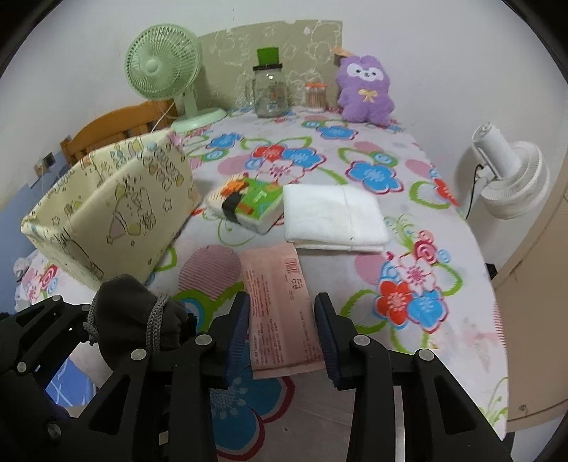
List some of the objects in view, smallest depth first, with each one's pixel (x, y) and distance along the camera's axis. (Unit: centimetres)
1. folded white cloth: [348, 218]; 17.6 cm
2. purple plush toy: [364, 83]; 37.6 cm
3. glass jar: [266, 92]; 42.2 cm

